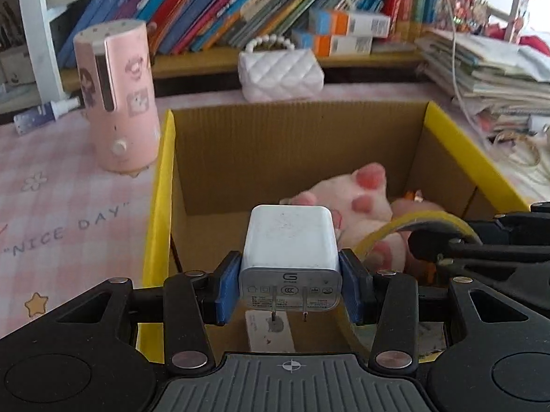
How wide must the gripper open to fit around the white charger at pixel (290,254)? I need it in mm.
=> 35 millimeters
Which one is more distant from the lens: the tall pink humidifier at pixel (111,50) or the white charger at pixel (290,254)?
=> the tall pink humidifier
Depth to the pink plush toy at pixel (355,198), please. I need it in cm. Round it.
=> 27 centimeters
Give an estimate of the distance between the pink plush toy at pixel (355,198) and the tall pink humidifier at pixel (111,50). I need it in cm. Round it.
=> 27 centimeters
